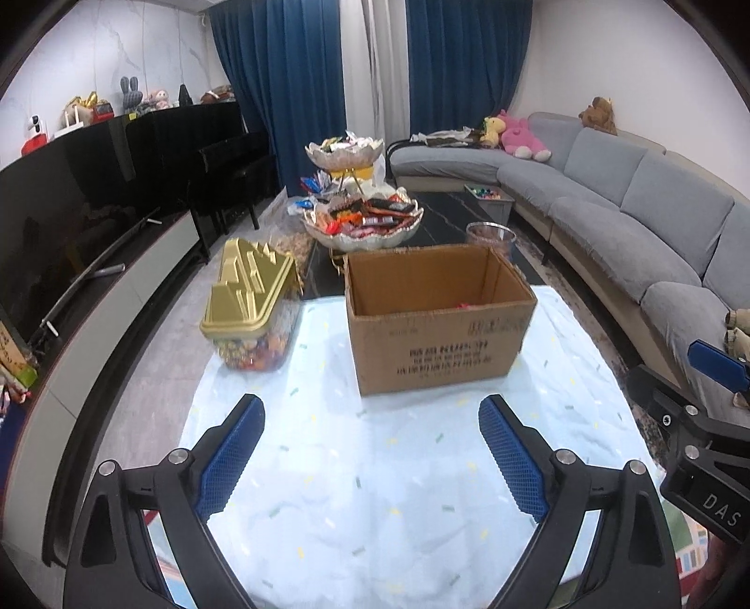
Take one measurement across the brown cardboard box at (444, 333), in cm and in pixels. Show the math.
Actual span ≈ 20.2 cm
Edge pixels: (434, 247), (451, 383)
Span in pixels = √((451 - 434)² + (383 - 247)²) = 137 px
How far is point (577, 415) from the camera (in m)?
0.33
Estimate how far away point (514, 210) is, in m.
1.73
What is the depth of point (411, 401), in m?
0.39
